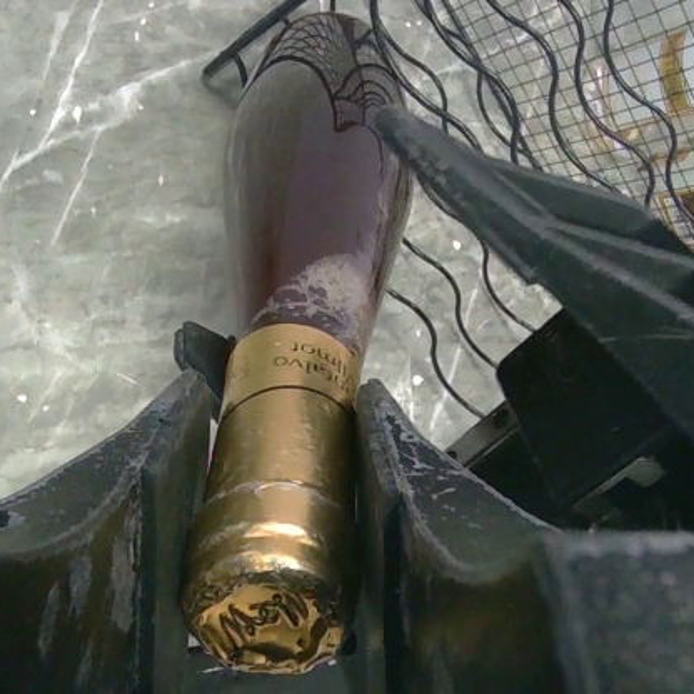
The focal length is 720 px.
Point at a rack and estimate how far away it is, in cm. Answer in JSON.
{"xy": [511, 10], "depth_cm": 52.9}
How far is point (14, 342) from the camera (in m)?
0.31
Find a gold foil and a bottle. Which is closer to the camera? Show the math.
Gold foil: pixel (271, 584), depth ≈ 4.4 cm
Bottle: pixel (314, 177), depth ≈ 17.3 cm
Comparison: 4.4 < 17.3
Answer: gold foil
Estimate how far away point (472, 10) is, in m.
0.50
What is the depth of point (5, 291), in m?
0.31
